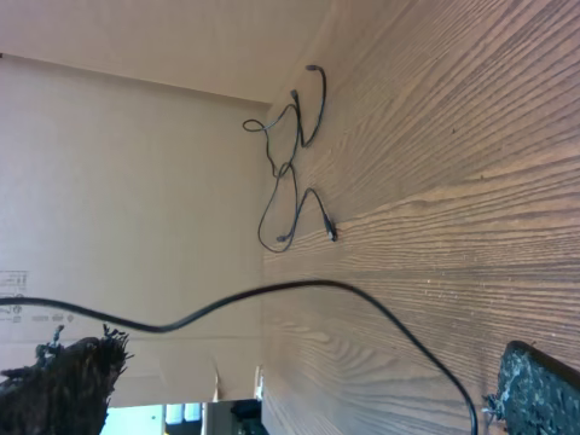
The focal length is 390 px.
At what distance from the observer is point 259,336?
978 millimetres

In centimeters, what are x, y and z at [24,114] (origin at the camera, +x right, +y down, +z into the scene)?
(-60.8, -23.8, 93.0)

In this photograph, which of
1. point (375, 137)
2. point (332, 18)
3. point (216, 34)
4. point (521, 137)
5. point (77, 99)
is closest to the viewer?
point (521, 137)

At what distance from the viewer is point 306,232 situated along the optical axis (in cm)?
70.4

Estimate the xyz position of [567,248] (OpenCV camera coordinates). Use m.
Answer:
(0.169, 0.019, 0.228)

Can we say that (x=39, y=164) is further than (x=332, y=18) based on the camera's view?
Yes

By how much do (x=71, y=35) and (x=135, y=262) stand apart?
1.596 ft

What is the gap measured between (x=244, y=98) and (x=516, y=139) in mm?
819

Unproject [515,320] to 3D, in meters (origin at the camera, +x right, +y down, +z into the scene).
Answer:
(0.156, 0.071, 0.262)

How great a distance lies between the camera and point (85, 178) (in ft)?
3.066

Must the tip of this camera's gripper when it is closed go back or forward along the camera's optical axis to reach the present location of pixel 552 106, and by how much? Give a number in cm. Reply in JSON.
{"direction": "forward", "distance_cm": 14.6}

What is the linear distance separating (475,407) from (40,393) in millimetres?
313

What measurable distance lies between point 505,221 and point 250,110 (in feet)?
2.959

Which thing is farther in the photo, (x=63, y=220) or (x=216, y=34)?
(x=63, y=220)

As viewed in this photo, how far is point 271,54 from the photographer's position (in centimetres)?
80.8

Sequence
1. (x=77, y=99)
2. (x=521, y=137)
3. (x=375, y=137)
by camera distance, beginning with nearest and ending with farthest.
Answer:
(x=521, y=137)
(x=375, y=137)
(x=77, y=99)

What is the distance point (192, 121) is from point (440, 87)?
0.794 meters

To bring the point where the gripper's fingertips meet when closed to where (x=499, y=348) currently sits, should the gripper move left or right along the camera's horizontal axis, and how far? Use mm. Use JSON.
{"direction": "right", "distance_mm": 146}

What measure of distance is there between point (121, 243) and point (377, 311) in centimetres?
68.6

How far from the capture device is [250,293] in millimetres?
977

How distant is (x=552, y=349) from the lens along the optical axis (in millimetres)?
234

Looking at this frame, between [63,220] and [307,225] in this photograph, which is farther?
[63,220]

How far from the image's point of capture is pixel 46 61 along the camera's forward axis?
882 mm

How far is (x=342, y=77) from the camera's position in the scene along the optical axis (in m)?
0.580

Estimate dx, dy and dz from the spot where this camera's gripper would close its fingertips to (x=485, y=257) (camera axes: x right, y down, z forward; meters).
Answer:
(0.144, -0.003, 0.196)

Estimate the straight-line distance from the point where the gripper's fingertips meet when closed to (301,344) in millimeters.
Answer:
630

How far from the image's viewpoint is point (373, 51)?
48.8 centimetres
